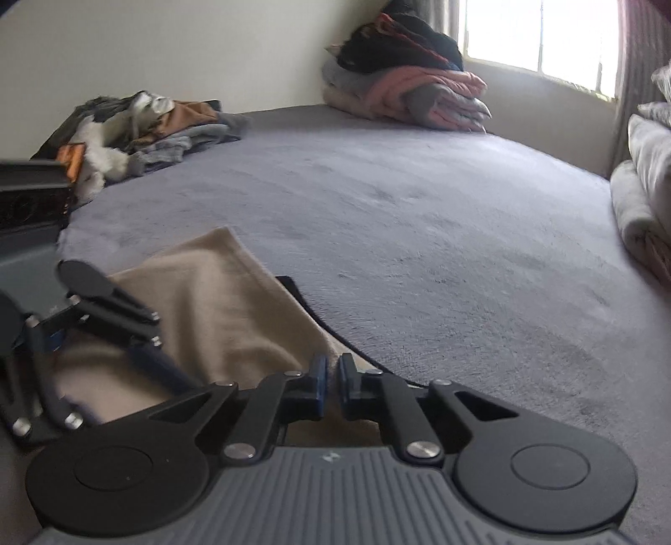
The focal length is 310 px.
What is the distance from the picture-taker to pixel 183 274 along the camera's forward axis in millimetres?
238

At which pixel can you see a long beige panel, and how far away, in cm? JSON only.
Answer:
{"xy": [209, 302], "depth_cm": 21.9}

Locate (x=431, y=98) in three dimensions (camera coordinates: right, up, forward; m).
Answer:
(0.361, 0.676, 0.955)

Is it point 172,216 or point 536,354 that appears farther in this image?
point 172,216

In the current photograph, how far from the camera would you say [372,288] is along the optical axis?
0.27 metres

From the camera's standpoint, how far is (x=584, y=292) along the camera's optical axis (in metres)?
0.27

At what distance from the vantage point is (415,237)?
1.127ft

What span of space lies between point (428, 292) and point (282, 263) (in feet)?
0.45

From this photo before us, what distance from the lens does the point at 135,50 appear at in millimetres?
1047

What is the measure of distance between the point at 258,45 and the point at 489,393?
2.11 m

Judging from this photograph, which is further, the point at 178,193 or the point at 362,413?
the point at 178,193

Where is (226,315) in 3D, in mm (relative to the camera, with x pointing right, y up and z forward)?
(-75, -23, 213)

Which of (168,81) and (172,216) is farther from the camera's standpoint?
(168,81)

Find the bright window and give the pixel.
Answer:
(536, 37)

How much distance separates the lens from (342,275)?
0.28 meters

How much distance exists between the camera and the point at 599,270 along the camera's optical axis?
12.13 inches

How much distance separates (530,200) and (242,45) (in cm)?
184.2

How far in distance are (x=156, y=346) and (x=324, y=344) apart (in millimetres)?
108

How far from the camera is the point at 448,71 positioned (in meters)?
0.97

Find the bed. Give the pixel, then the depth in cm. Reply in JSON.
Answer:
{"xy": [419, 218], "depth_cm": 38.7}
